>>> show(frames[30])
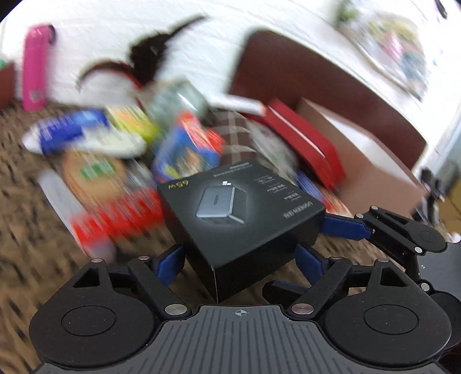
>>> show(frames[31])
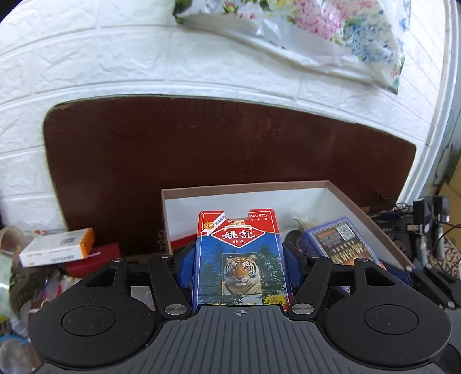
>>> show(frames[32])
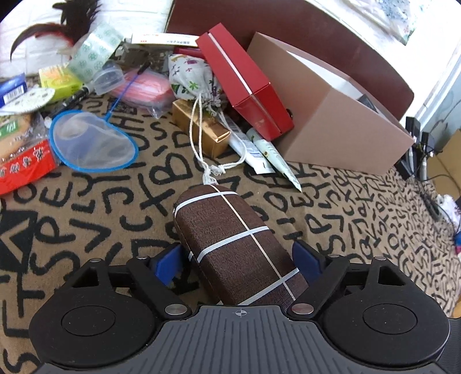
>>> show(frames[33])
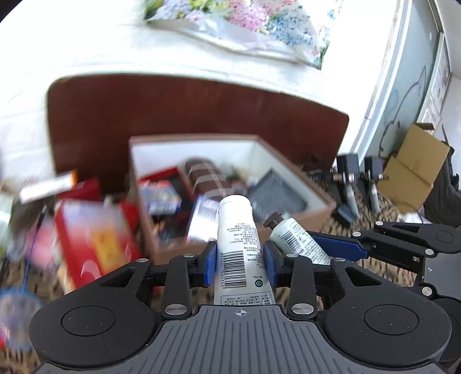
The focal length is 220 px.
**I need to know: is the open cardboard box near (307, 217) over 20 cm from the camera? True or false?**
true

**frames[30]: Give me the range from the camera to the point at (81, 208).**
17.5 cm

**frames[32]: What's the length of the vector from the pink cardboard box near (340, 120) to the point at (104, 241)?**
28.2 cm

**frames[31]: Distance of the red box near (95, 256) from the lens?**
22.5 cm

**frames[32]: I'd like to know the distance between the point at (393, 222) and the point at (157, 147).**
37.5 cm

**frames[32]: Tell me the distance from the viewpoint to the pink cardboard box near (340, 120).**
24.1 cm

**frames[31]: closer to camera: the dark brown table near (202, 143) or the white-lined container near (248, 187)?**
the dark brown table

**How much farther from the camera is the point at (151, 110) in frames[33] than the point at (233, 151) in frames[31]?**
6.1 cm

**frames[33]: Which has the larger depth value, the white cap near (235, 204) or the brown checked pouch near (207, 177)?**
the brown checked pouch

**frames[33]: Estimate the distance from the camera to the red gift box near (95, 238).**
21.1 cm

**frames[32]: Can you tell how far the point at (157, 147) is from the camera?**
21.5 cm

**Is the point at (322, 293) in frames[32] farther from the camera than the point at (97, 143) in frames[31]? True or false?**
false

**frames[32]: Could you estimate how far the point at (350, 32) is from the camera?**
36.2 cm

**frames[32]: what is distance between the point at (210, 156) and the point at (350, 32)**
48.8 cm

